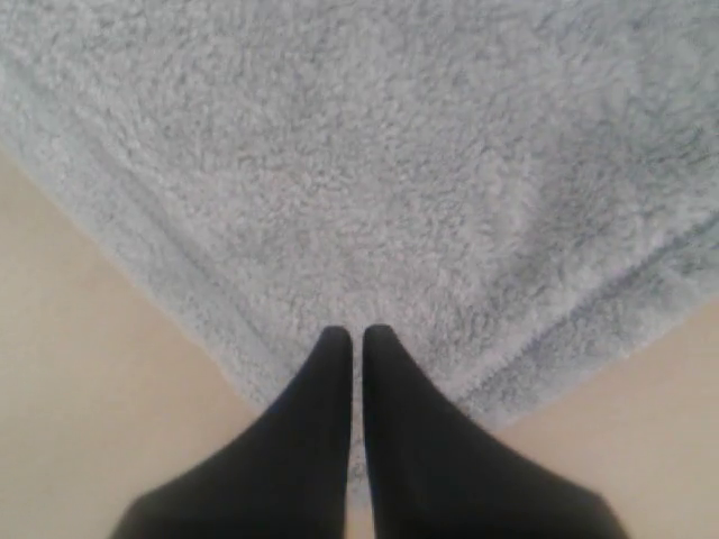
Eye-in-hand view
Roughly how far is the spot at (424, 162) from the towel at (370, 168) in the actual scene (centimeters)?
~1.4 centimeters

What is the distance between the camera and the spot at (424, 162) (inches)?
~5.4 inches

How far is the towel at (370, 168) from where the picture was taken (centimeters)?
~13.9 centimeters

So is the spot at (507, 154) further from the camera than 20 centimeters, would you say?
no

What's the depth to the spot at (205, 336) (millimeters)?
~162 millimeters

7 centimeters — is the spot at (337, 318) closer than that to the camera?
no

